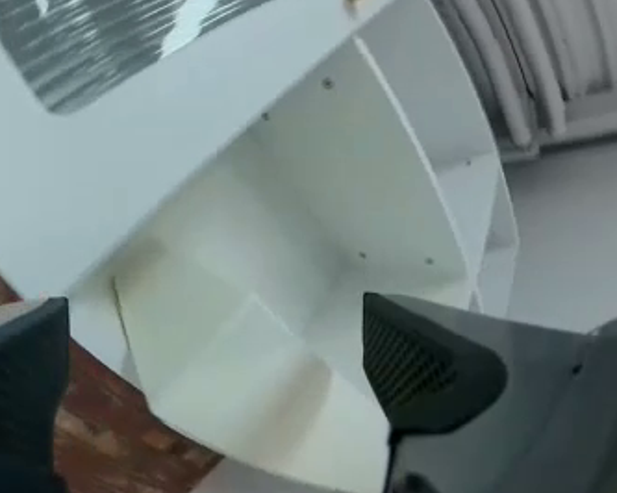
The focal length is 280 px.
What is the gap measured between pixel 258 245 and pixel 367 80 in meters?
0.30

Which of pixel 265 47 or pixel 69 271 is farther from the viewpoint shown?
pixel 265 47

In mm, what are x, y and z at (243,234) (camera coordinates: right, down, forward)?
(-102, -17, 446)

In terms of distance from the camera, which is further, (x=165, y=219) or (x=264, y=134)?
(x=264, y=134)

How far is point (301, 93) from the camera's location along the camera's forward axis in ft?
1.05

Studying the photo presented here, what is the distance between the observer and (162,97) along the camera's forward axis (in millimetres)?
109

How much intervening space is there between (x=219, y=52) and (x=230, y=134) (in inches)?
1.98

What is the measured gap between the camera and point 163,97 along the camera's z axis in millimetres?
110

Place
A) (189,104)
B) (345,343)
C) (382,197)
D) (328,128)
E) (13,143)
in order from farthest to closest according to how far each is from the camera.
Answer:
(345,343) → (382,197) → (328,128) → (189,104) → (13,143)

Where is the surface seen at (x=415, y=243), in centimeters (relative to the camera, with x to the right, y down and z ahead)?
(16.6, 0.0, 45.4)

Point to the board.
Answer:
[245,373]

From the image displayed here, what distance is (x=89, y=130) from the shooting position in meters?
0.09

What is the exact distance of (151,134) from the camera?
0.11 meters

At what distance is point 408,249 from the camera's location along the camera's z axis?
18.68 inches

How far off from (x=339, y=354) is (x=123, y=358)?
399 mm

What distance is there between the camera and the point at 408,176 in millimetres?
353

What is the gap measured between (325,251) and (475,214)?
0.943 feet

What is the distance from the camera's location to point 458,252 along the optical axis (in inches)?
16.60
